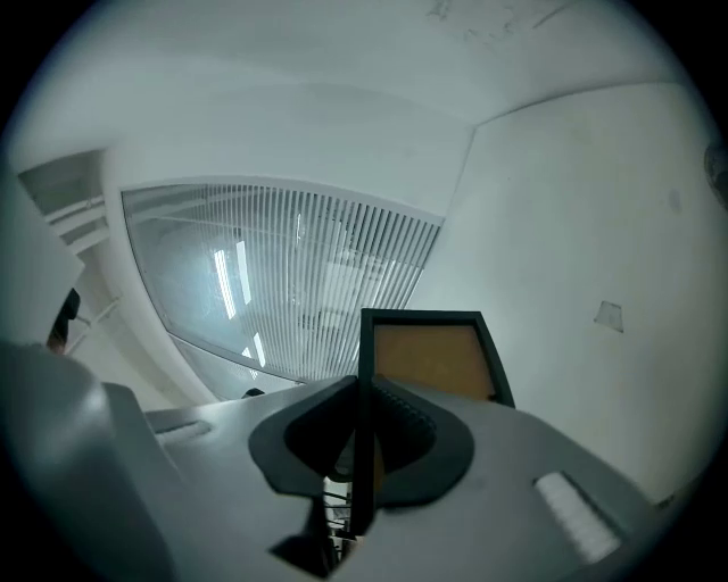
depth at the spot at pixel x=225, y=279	662 mm
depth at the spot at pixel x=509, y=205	223 mm
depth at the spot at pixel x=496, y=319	223 mm
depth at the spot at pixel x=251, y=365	1017 mm
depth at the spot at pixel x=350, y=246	566 mm
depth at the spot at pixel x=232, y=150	395 mm
